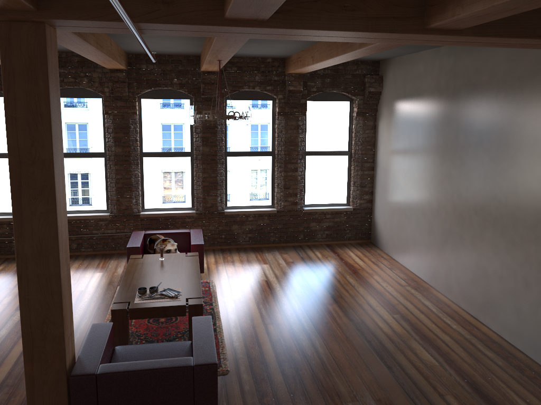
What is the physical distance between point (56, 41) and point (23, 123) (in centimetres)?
66

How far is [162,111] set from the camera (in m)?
8.14

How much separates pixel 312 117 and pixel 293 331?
4.39m

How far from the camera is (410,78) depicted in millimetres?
7313

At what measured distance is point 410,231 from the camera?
7403 mm

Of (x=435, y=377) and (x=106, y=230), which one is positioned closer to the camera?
(x=435, y=377)

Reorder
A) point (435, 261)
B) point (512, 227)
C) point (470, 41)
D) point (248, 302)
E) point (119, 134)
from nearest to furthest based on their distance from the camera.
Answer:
1. point (470, 41)
2. point (512, 227)
3. point (248, 302)
4. point (435, 261)
5. point (119, 134)

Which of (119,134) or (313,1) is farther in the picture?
(119,134)

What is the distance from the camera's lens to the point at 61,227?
3.41 meters

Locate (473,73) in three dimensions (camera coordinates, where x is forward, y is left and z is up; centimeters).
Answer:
(574, -248, 132)

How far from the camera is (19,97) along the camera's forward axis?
3.14 m

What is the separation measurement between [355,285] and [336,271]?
1.97ft

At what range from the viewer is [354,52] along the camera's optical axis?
16.2 feet

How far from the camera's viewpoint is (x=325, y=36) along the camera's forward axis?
11.8 ft

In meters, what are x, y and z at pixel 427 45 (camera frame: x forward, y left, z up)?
(6.33, -2.12, 1.83)

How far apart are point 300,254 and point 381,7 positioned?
5436mm

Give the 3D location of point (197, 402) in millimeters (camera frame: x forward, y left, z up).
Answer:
(3592, 562, -1705)

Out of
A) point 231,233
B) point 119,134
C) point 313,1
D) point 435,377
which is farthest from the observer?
point 231,233

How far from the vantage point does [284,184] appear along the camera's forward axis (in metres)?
8.53

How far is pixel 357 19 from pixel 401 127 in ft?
15.0

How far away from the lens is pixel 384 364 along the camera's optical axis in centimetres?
469

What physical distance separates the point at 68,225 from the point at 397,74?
6.10m
